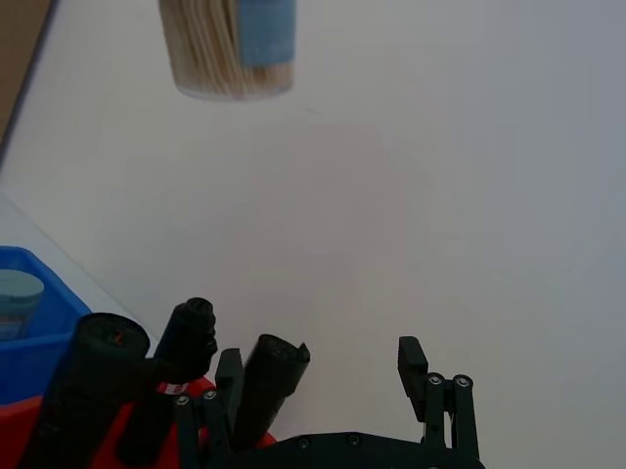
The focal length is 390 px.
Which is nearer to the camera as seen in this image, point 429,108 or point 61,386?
point 61,386

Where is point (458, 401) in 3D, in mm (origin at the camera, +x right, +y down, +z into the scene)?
(50, 56, 129)

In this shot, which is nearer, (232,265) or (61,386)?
(61,386)

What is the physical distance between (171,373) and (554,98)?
410 mm

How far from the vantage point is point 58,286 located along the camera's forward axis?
41.1 cm

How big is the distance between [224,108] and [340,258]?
0.252 meters

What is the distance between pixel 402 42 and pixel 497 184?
0.179 m

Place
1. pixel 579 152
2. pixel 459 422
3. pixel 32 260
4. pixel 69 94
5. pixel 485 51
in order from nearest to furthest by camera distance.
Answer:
pixel 459 422
pixel 579 152
pixel 485 51
pixel 32 260
pixel 69 94

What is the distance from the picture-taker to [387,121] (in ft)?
1.345

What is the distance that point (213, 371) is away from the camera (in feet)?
1.572

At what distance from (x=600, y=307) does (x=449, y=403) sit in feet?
0.908

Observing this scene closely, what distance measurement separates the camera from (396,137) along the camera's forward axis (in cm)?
40.5

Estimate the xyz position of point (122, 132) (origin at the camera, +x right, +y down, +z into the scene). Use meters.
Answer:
(-0.286, -0.156, 0.580)

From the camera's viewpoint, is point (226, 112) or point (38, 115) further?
point (38, 115)

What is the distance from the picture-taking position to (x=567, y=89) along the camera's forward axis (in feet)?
1.109

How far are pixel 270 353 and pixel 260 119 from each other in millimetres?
294

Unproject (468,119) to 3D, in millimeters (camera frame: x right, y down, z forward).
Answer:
(154, -113, 375)

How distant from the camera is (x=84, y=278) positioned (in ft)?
1.889

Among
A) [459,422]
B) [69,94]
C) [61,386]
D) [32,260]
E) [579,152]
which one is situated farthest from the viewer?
[69,94]

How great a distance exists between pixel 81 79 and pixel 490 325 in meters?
0.699

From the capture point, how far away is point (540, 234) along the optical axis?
346 millimetres

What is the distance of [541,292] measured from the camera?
0.344 metres

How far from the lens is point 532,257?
0.348 m
